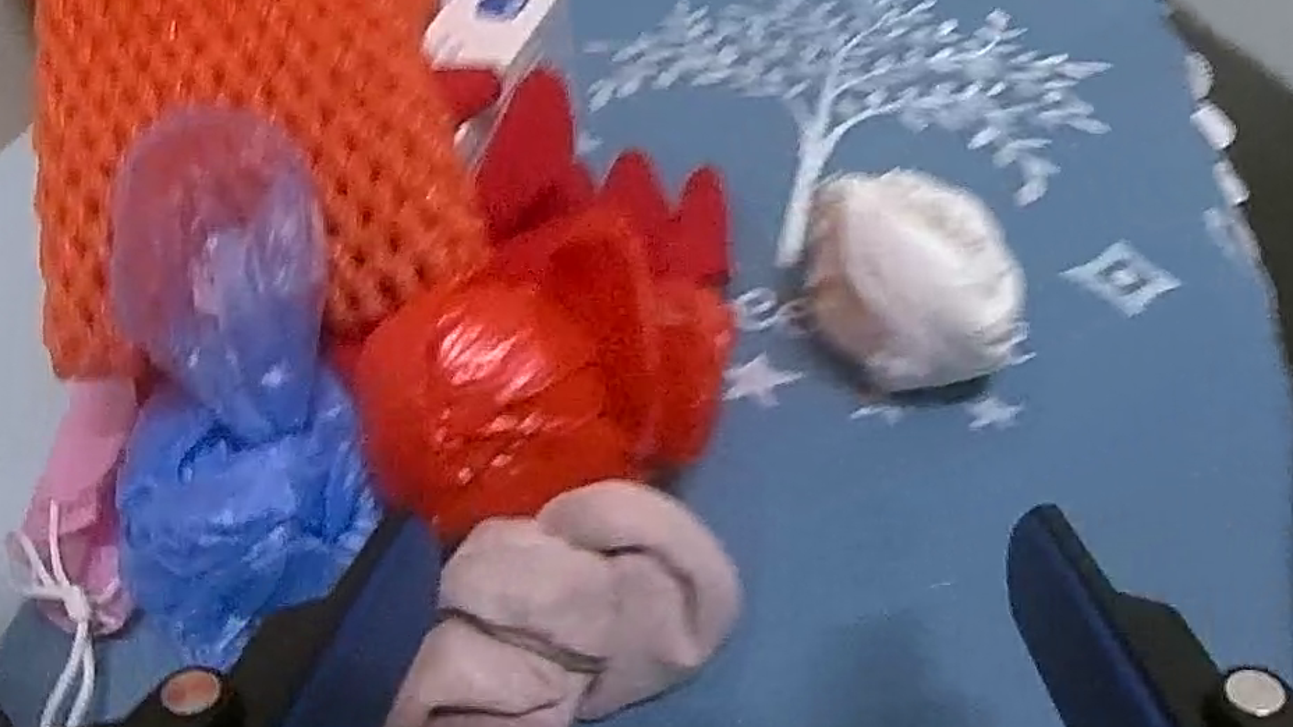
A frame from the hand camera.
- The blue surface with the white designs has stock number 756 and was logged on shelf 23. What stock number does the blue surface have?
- The blue surface has stock number 756.
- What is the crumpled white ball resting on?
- The blue surface with white designs
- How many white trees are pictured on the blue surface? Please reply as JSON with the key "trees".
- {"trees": 1}
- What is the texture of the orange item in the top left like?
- It has a bumpy, woven-looking surface dotted with rows of small dark gaps.
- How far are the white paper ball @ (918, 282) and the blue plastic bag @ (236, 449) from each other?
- 14.5cm.
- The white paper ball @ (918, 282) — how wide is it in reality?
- 5.4cm.
